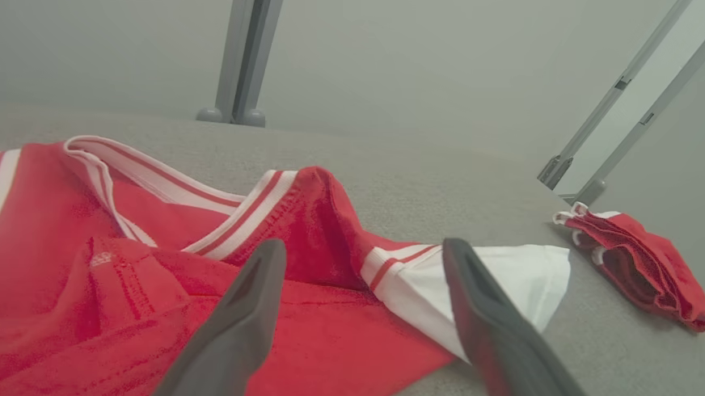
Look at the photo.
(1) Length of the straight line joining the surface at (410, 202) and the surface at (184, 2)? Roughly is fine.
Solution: around 402mm
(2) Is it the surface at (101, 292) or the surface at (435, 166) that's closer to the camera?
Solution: the surface at (101, 292)
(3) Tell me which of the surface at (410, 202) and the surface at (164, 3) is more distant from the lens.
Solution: the surface at (164, 3)
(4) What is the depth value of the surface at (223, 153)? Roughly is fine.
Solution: around 317mm
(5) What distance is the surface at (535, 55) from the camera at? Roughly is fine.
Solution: around 839mm
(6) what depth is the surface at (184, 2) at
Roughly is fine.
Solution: around 513mm
